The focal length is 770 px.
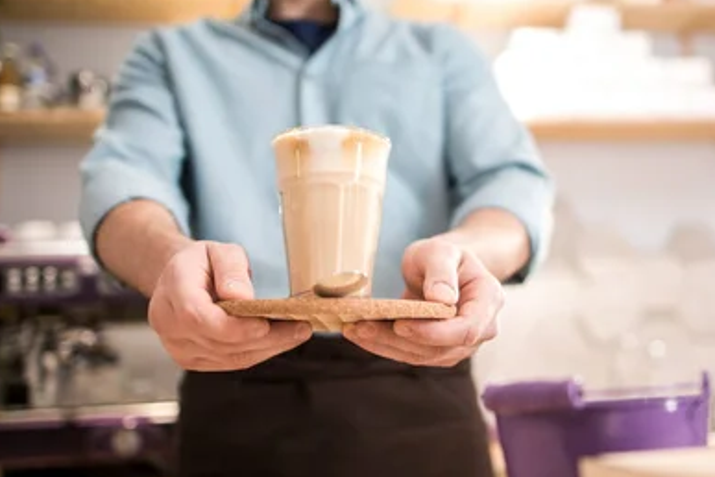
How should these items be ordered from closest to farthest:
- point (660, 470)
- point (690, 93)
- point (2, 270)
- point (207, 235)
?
point (660, 470)
point (207, 235)
point (2, 270)
point (690, 93)

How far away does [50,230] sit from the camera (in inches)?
97.0

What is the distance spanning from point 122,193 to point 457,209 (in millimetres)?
546

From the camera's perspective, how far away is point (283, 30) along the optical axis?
4.99ft

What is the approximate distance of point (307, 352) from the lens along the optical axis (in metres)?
1.23

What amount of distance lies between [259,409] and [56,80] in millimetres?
2145

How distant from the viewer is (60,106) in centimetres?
277

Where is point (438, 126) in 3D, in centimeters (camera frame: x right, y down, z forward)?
(15, -20, 140)

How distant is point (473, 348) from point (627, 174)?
95.5 inches

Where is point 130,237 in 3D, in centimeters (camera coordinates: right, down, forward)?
(-31, 0, 109)

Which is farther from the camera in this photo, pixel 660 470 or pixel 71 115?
pixel 71 115

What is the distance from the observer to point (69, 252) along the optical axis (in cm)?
234

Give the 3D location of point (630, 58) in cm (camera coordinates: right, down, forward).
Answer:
(99, -65, 273)

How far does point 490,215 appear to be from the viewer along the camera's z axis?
1.19 meters

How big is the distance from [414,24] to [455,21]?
1.47 m

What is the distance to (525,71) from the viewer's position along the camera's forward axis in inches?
107

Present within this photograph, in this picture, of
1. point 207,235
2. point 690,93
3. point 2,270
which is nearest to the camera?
point 207,235

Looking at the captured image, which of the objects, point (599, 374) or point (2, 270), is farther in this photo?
point (599, 374)

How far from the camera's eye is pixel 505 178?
126 cm

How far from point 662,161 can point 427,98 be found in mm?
2021

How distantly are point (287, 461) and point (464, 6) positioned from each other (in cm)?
209

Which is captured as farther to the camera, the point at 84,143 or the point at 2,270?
the point at 84,143

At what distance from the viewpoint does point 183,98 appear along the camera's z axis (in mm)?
1396
